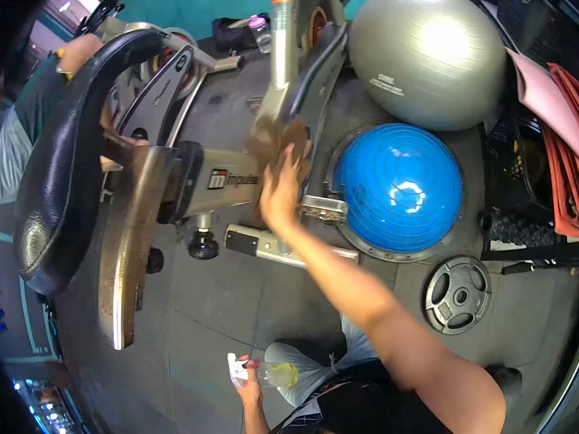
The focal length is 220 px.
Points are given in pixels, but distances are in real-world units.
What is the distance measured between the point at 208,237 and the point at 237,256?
1.965 ft

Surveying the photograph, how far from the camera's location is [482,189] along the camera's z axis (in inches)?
27.34

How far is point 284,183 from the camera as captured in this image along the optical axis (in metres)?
0.421

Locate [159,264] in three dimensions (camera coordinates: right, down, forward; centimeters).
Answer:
(-16.8, 6.0, 24.8)

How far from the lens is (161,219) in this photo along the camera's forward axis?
9.87 inches

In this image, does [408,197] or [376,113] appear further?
[376,113]

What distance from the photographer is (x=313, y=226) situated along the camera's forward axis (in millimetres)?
864

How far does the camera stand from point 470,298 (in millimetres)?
599

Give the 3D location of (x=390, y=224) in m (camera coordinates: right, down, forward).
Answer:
(0.320, 0.024, 0.656)

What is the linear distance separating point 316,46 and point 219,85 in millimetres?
931

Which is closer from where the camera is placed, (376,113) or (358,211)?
(358,211)

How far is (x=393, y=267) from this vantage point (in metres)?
0.742

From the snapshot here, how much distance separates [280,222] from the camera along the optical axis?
16.35 inches

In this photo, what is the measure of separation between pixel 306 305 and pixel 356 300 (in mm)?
510

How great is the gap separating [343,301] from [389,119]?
2.589 feet

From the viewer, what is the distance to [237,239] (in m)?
0.835

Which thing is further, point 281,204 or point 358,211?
point 358,211

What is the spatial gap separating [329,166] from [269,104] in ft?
1.431

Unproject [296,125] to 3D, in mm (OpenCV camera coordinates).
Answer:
(13, -201, 465)

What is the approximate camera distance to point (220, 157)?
31.2 centimetres

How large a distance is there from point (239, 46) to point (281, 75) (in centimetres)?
112.0

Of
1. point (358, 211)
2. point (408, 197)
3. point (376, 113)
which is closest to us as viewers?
point (408, 197)

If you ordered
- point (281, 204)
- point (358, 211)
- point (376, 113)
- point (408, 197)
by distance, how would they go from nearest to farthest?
point (281, 204), point (408, 197), point (358, 211), point (376, 113)
